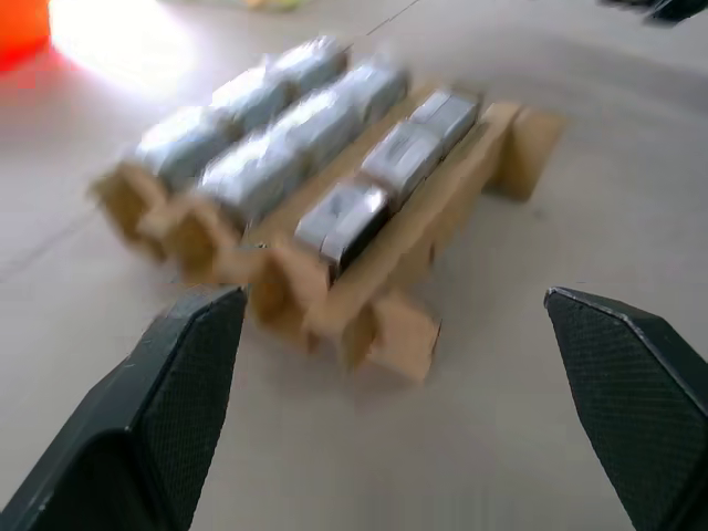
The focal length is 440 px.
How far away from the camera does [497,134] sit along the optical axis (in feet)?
0.72

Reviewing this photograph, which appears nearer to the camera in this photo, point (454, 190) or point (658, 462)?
point (658, 462)

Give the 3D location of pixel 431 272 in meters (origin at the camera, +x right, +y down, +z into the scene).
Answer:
(0.037, 0.003, 0.205)

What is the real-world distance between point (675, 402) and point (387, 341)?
10.6 cm

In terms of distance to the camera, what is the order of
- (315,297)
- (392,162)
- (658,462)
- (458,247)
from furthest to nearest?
(458,247), (392,162), (315,297), (658,462)

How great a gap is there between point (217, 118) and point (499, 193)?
15.2cm

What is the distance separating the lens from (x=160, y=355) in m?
0.07

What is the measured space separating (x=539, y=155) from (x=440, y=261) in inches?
3.04

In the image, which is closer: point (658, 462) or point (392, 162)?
point (658, 462)

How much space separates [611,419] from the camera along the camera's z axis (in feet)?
0.25

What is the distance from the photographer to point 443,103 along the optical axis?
21.9 centimetres

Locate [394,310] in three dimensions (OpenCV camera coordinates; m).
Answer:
(0.014, 0.015, 0.154)

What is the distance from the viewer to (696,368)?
6.3cm

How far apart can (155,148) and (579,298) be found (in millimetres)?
180

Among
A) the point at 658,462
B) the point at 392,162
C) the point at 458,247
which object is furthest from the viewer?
the point at 458,247

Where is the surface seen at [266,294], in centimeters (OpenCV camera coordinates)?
(-3.5, 1.1, 17.3)

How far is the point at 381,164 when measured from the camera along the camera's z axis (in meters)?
0.19

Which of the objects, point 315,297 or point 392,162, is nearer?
point 315,297

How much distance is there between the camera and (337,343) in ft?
0.49

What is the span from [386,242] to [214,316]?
102 millimetres

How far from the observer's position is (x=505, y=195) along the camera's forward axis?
0.24 m

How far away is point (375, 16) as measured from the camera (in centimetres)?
38.7

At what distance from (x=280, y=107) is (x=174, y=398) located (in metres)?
0.20
